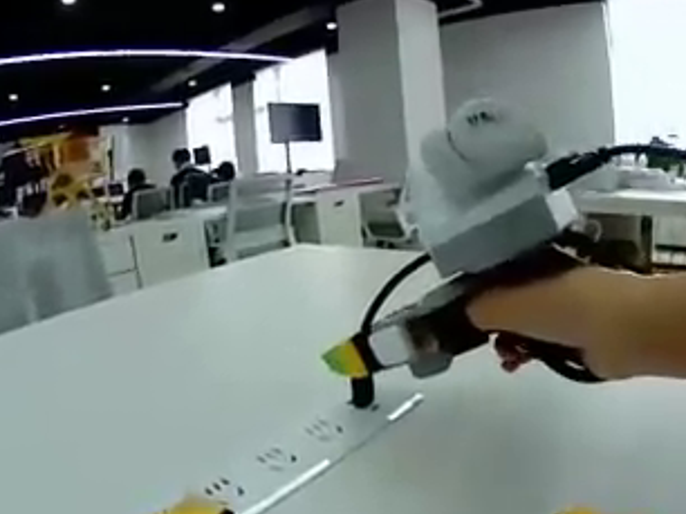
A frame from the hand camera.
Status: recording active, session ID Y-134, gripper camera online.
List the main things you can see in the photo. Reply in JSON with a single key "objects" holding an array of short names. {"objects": ["power strip", "white table", "hand-held device", "person's arm", "black cable", "office chairs", "monitor", "people", "pillar", "ceiling lights"]}
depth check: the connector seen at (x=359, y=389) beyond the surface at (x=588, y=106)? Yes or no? No.
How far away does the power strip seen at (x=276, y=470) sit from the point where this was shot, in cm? Approximately 26.4 cm.
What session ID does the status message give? The session ID is Y-134.
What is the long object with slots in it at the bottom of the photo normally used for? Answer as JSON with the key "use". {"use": "supplying mains power to several plugged-in devices at once"}
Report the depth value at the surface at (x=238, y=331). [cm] Approximately 53.2 cm.
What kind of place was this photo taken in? It was taken in an open-plan office with desks and chairs.
